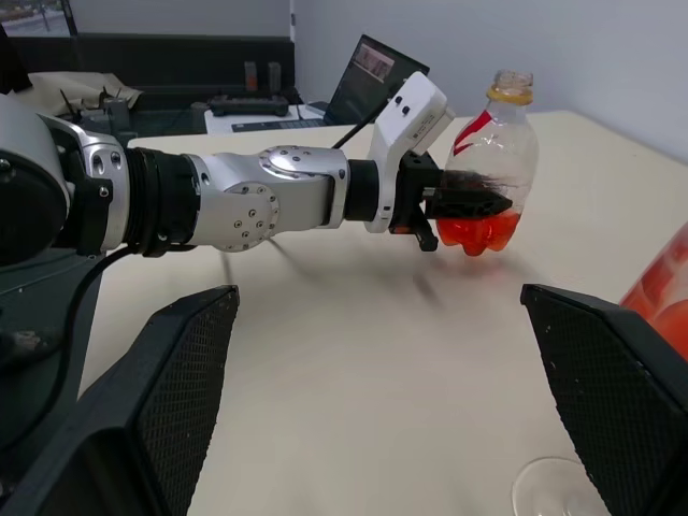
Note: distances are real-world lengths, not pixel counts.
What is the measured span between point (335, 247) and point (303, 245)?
3.1 centimetres

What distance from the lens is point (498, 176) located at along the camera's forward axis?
320 millimetres

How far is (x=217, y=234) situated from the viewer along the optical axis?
11.22 inches

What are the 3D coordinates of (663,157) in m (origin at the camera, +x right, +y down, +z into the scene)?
(0.482, -0.150, 0.621)

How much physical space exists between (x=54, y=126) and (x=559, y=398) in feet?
0.892

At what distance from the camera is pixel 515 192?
0.329 meters

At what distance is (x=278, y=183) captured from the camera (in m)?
0.284

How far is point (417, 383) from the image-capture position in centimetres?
28.6

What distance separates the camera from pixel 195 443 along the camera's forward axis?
0.242 feet

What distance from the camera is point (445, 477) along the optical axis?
23.5 cm

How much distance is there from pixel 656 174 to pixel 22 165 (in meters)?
0.703

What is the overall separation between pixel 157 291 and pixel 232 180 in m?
0.131

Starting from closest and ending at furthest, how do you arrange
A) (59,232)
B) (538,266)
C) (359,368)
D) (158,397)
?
(158,397) < (59,232) < (359,368) < (538,266)

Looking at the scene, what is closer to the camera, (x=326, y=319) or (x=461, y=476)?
(x=461, y=476)

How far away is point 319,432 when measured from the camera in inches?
9.97

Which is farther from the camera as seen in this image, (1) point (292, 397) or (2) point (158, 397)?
(1) point (292, 397)

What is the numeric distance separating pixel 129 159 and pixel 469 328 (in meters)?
0.265

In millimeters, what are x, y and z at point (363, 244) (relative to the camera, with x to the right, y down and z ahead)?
(24, -13, 407)

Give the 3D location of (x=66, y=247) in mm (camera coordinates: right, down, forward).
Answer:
(-158, -6, 242)

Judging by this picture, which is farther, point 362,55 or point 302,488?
point 362,55

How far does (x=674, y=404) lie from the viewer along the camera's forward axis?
0.193 feet

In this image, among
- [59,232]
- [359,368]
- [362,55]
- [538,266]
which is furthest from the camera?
[362,55]

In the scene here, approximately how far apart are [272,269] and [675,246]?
28.5 cm
